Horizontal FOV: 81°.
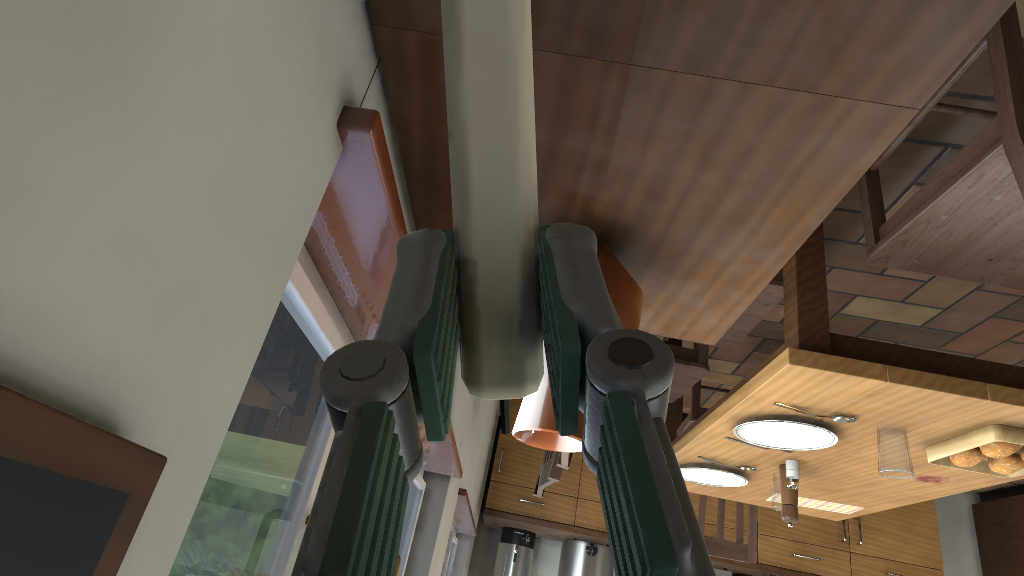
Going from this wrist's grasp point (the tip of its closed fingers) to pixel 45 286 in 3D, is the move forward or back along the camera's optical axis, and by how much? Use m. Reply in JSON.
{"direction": "forward", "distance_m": 0.095}

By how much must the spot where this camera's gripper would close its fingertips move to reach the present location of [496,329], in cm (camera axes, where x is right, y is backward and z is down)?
(-0.1, -0.2, 0.6)

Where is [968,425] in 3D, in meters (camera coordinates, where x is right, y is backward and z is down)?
(1.013, -1.337, 0.305)

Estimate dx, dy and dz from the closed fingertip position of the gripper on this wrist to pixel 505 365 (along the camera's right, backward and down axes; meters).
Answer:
(0.001, -0.003, 0.014)

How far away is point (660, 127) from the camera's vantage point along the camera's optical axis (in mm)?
547

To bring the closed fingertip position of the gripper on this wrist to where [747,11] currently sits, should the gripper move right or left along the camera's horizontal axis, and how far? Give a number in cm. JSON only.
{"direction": "right", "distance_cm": 17.2}

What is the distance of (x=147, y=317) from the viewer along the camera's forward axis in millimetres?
294

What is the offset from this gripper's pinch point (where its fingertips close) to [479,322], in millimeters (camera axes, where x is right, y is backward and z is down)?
(-4, -2, 4)

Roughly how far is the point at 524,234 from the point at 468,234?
0.01 metres

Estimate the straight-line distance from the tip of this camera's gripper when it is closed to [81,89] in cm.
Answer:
20.4

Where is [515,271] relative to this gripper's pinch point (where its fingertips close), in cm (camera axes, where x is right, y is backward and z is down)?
(0.4, 0.0, -0.8)

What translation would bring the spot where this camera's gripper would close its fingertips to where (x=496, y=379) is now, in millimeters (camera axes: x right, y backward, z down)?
(-1, -3, 17)

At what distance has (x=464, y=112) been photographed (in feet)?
0.43

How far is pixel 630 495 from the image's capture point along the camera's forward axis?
0.08m

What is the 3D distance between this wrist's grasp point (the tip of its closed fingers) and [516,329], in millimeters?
7

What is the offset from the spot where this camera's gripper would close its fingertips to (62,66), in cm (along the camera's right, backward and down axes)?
(-16.2, -8.5, -8.5)

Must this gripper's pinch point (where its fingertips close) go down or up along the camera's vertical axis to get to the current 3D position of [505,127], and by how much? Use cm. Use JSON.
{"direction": "up", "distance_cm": 3.9}

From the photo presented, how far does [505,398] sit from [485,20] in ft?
0.28

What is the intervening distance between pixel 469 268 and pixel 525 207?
1.9 centimetres

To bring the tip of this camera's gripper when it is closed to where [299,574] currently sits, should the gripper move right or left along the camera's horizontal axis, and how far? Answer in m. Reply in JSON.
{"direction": "left", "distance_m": 0.025}
